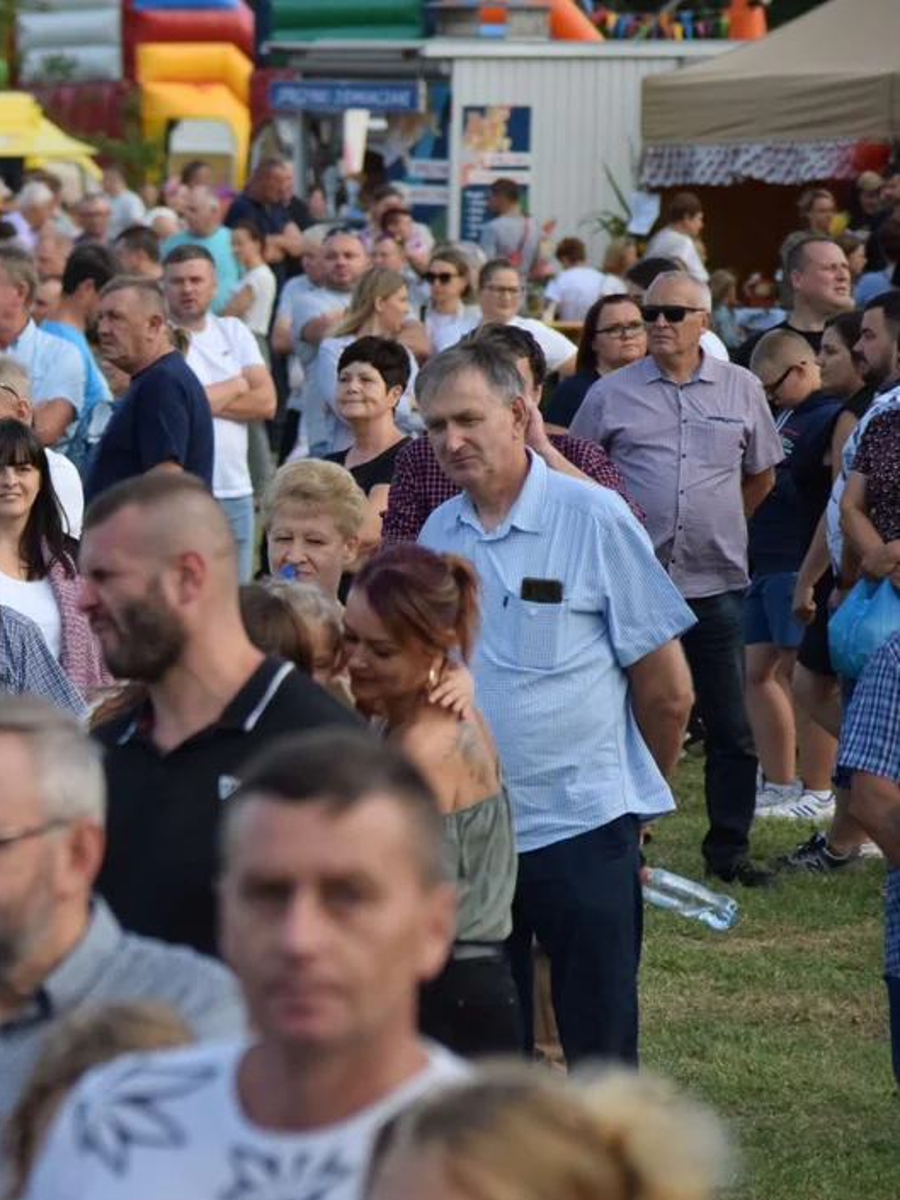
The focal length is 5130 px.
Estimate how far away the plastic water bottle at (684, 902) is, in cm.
1732.8
